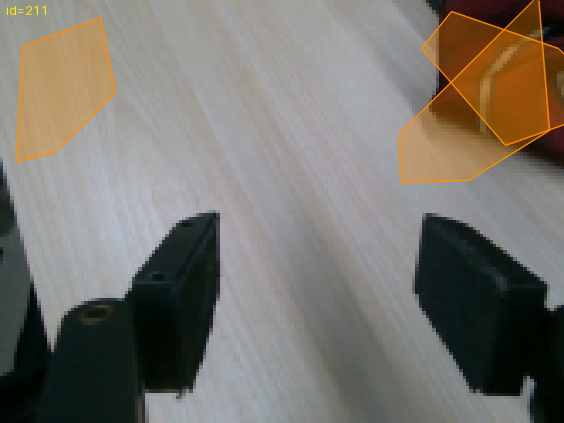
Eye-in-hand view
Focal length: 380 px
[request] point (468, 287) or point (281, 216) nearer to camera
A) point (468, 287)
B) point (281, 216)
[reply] A
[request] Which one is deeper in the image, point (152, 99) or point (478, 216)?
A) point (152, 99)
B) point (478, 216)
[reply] A
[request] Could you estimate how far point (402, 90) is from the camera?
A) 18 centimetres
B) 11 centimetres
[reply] A
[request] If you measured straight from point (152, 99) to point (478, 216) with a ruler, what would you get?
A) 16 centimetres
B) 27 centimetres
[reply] A
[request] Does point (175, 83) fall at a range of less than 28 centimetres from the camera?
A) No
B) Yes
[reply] B
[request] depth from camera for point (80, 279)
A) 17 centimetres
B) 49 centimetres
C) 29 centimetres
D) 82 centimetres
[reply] A
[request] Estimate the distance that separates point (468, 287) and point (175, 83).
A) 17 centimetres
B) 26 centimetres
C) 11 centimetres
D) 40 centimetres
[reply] A
